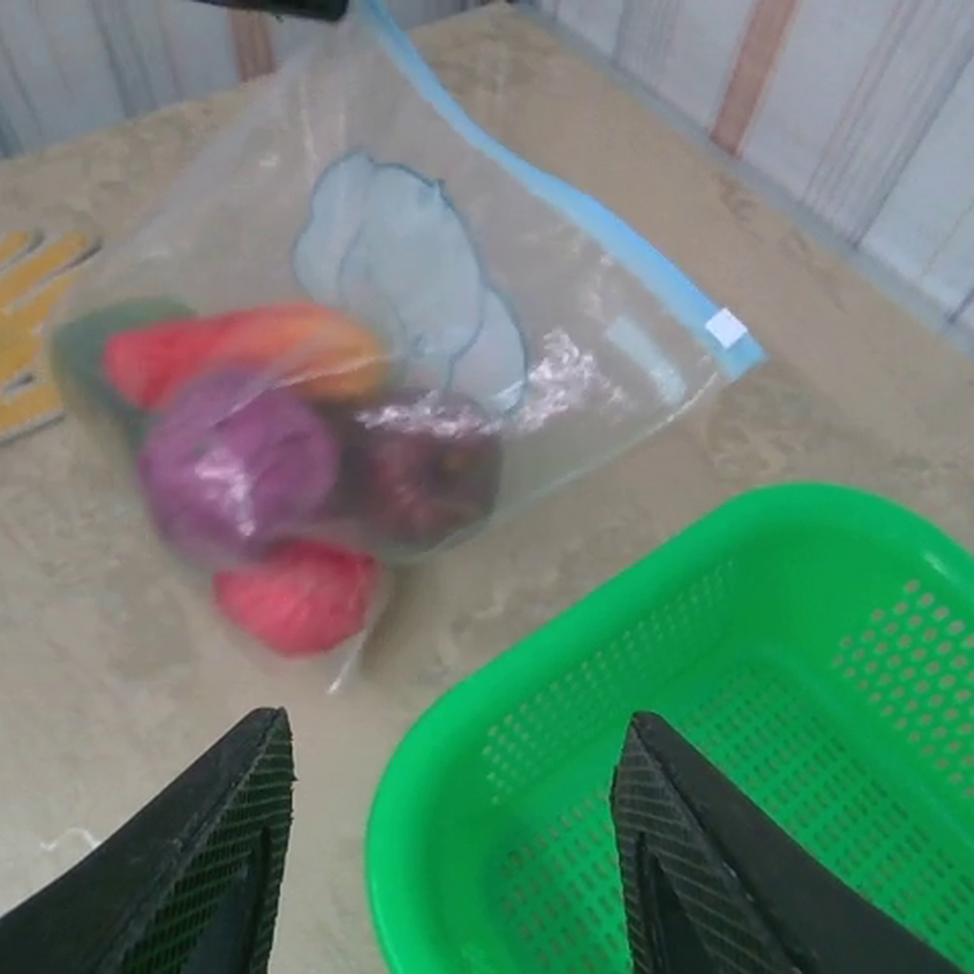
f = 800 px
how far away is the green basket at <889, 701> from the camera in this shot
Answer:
0.355 m.
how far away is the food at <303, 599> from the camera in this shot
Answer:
0.329 m.
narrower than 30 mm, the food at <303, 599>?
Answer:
No.
